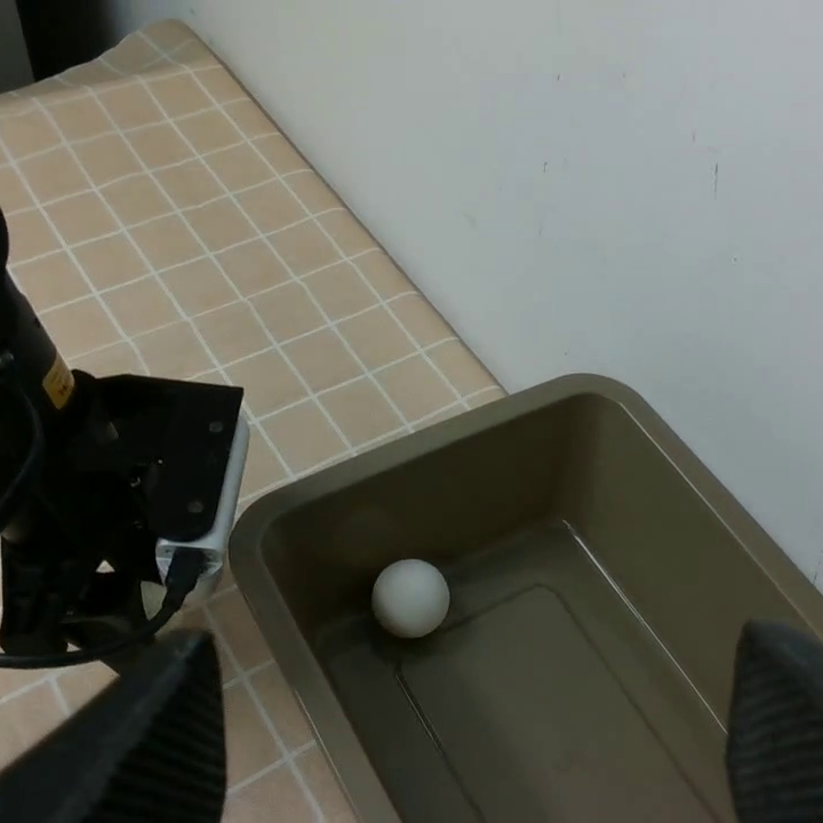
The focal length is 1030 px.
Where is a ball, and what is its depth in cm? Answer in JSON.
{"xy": [410, 590], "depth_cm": 51.8}
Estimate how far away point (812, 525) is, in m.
0.47
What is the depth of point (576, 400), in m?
0.54
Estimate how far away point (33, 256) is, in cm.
68.5
